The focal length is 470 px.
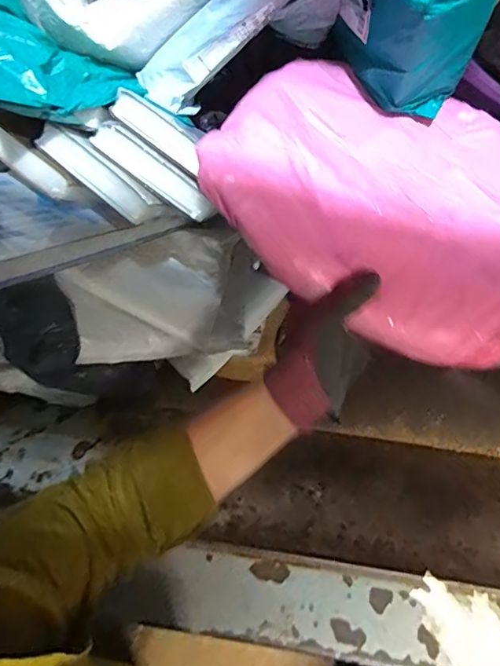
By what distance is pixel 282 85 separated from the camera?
0.457m

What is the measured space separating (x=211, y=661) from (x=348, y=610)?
806mm

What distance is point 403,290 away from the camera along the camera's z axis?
406 millimetres

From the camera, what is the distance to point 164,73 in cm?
49.0

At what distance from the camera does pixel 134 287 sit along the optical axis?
57.3 cm

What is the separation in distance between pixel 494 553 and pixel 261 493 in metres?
0.254

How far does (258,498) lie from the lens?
612 mm

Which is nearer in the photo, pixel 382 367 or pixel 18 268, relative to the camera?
pixel 18 268

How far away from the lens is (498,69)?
52.0cm

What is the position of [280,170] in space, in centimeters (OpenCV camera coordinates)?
(2.7, -15.0, 39.9)

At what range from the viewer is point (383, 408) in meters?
0.725

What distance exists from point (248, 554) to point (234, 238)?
0.383m

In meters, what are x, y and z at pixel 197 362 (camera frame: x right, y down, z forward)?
(-0.066, 0.023, 0.664)

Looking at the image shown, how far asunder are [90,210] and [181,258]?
0.158 metres

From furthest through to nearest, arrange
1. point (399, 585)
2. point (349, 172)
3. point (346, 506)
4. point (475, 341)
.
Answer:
point (346, 506) → point (399, 585) → point (349, 172) → point (475, 341)

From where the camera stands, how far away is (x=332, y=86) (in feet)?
1.636

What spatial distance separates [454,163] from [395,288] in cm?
21.3

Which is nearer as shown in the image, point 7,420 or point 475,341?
point 475,341

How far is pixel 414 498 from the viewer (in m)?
0.632

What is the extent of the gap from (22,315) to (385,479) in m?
0.469

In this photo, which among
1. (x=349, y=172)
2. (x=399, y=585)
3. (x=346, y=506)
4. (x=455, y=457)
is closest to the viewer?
(x=349, y=172)

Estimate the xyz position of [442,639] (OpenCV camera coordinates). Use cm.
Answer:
(18.2, 26.2, 53.2)

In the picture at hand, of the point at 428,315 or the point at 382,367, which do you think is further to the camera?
the point at 382,367
